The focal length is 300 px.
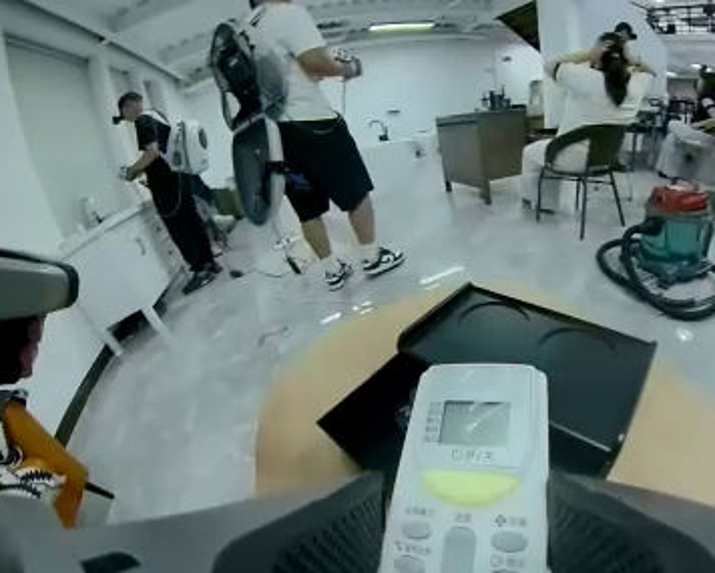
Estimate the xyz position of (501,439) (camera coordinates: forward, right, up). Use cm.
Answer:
(7.9, 4.2, -4.8)

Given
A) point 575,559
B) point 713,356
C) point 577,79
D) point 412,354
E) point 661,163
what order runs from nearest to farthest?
point 575,559 < point 412,354 < point 713,356 < point 577,79 < point 661,163

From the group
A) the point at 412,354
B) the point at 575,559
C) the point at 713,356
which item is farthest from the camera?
the point at 713,356

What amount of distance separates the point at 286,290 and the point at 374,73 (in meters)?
5.081

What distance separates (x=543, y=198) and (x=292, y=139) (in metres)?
1.661

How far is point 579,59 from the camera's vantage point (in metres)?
1.094

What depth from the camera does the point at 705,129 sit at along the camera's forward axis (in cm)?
152.1

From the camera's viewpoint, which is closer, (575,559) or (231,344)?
(575,559)

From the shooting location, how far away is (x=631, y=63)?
959 millimetres

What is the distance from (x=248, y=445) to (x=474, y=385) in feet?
3.665

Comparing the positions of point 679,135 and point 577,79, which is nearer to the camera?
point 577,79

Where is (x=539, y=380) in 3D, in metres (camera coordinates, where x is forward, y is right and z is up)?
(0.085, 0.059, -0.031)

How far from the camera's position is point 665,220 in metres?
0.831

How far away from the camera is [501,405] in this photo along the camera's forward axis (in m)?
0.085

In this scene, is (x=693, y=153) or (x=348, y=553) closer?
(x=348, y=553)

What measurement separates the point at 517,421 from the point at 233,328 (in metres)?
1.855

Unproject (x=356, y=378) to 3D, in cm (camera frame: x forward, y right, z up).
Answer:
(41.4, -0.5, -12.6)

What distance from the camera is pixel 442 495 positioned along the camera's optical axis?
3.04 inches

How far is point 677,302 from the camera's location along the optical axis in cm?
75.4

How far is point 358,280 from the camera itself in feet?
5.839

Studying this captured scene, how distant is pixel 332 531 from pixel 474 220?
2.291m

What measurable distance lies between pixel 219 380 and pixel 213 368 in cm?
12.9

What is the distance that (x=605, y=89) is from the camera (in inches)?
41.02
